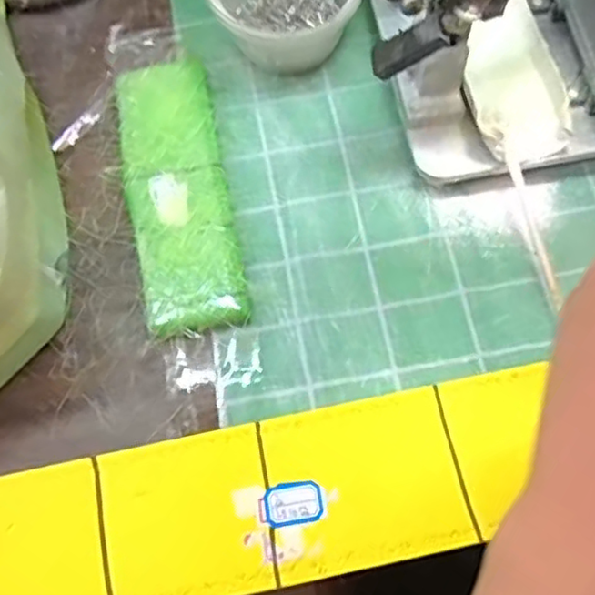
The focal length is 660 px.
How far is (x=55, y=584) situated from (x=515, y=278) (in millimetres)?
292

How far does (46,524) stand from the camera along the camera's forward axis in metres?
0.328

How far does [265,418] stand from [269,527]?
0.057m

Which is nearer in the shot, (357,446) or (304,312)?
(357,446)

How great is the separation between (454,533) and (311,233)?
0.184m

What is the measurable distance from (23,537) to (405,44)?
1.019 feet

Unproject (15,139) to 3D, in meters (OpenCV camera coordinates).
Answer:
(-0.158, -0.088, 0.375)

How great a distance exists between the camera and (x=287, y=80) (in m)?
0.434

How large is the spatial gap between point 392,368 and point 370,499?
0.073 meters

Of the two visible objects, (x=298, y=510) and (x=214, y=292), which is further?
(x=214, y=292)

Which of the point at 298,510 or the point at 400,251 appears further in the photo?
the point at 400,251

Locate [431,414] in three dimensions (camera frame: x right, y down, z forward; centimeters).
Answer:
(7.0, 6.1, 33.6)

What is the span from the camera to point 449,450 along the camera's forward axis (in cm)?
33.0

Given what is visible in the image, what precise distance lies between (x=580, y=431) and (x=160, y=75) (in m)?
0.350

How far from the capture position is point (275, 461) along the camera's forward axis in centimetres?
33.2

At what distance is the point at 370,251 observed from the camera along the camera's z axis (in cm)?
38.7

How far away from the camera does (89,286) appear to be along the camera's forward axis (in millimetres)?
386

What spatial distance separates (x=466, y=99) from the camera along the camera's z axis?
0.382 m

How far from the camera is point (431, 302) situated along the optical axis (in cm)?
37.3

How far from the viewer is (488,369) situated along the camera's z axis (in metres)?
0.357

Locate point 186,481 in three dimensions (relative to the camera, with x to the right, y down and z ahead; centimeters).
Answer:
(-5.6, 9.3, 33.0)
